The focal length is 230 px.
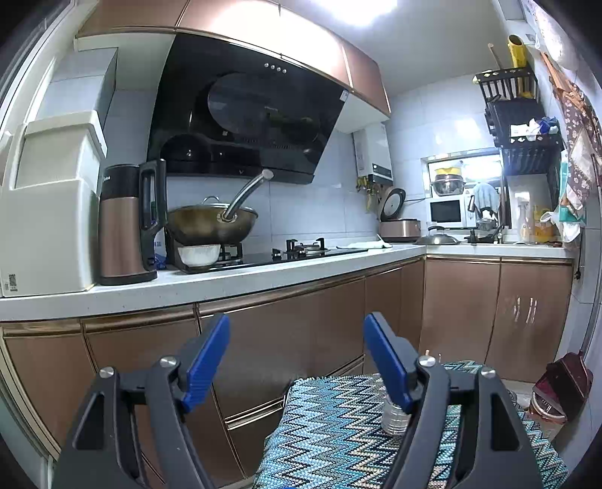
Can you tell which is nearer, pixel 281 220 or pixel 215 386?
pixel 215 386

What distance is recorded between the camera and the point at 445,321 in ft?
3.458

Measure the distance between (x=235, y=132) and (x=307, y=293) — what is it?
0.626 m

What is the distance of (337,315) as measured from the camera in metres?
0.699

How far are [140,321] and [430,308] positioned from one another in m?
1.328

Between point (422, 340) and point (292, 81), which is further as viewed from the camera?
point (422, 340)

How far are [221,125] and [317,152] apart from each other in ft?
2.016

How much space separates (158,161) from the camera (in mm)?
396

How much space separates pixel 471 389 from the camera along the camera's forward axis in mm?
61

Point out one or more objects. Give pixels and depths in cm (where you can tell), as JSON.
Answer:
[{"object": "kitchen counter", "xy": [226, 282], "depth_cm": 47.0}, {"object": "wok", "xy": [213, 224], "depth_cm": 61.8}, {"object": "white bowl", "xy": [199, 254], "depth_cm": 51.3}, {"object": "kettle", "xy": [126, 230], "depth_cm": 38.0}, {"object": "dustpan", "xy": [562, 384]}]

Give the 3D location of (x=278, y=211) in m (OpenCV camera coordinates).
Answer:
(-0.103, -0.229, 1.237)

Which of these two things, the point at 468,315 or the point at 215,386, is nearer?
the point at 215,386

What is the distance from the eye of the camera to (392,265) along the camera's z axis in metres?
0.903

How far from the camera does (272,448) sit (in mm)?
344

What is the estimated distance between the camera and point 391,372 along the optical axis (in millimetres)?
85

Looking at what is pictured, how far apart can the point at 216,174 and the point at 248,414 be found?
0.945m

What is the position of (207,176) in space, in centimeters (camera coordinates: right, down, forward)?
(-42.3, -35.9, 98.5)

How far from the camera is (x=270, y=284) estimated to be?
53.7 cm
